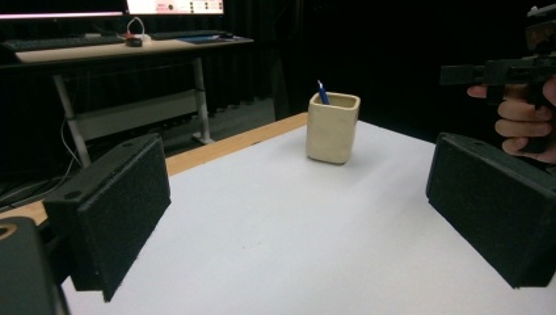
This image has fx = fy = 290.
The span of the cup from edge to edge is 81 mm.
The estimated length of the cup is 126 mm.
The distance between the lens and the cup is 475 mm.
